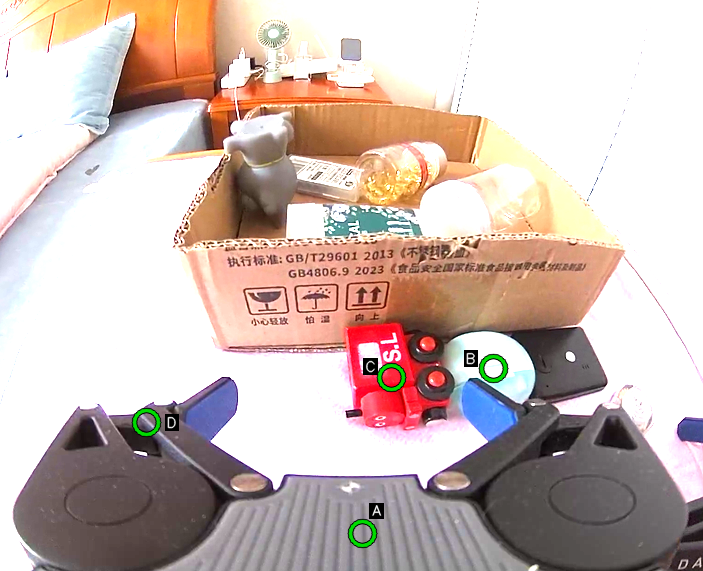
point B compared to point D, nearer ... Point D
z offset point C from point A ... 4 inches
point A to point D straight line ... 3 inches
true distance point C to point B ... 2 inches
